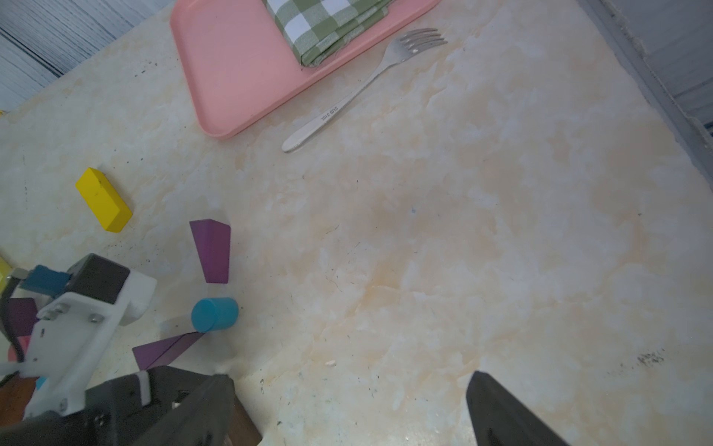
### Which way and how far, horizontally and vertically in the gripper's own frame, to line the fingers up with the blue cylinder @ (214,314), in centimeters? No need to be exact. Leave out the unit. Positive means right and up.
-12, -7

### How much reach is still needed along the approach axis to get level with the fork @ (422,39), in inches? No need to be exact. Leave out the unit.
10

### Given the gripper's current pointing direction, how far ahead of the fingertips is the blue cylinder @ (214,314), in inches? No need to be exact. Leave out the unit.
4

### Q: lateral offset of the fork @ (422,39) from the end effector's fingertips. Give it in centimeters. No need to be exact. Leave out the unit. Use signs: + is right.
7

